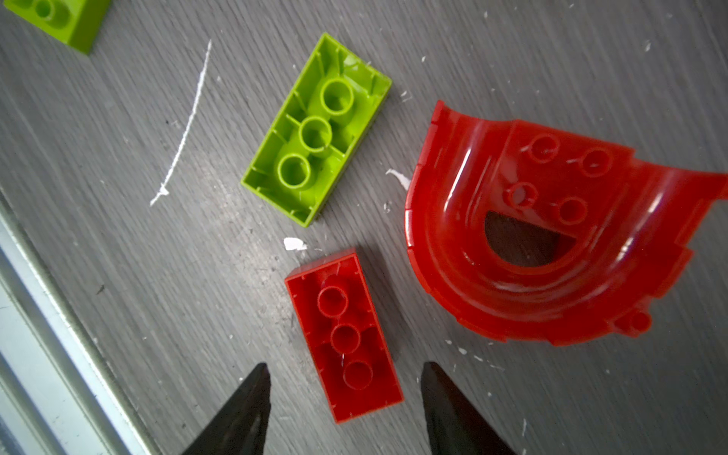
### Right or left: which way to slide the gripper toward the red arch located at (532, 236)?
Right, I think.

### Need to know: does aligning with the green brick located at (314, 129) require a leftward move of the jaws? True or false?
true

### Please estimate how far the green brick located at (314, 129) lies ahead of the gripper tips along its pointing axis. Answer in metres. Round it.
Around 0.05 metres forward.

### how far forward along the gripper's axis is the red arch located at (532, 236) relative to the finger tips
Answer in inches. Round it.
2 inches ahead.

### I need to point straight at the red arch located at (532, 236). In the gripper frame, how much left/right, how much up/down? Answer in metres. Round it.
It's 0.09 metres right and 0.03 metres up.

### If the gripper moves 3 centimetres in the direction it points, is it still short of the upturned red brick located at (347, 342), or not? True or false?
false

